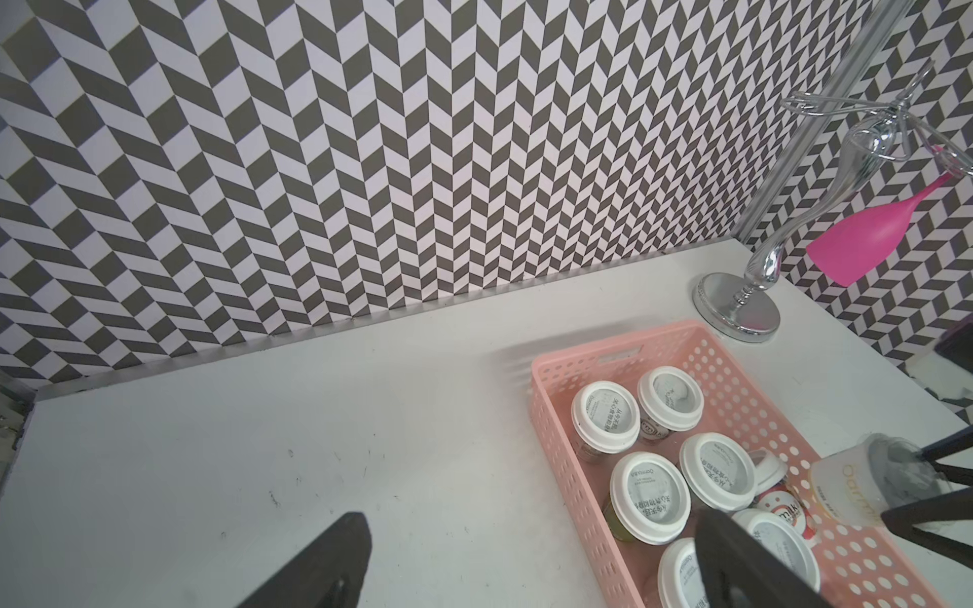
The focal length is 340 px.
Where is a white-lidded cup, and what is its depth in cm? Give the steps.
Location: (670, 393)
Endpoints: (669, 366), (672, 431)
Span in pixels = √((672 - 669)² + (431 - 366)²) = 65 px
True span ≈ 7.3 cm
Depth = focal length × true span / span in pixels = 340 × 7.3 / 65 = 38.2 cm
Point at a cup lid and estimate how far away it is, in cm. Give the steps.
Location: (646, 486)
Endpoints: (617, 515), (683, 479)
Span in pixels = √((683 - 617)² + (515 - 479)²) = 75 px
True span ≈ 7.3 cm
Depth = focal length × true span / span in pixels = 340 × 7.3 / 75 = 33.1 cm
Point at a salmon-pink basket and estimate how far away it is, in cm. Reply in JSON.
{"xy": [869, 577], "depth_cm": 31.2}
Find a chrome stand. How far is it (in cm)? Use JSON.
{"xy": [731, 300], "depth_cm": 60.3}
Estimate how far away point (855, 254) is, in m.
0.503
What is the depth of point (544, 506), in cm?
35.8
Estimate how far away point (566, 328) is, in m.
0.529
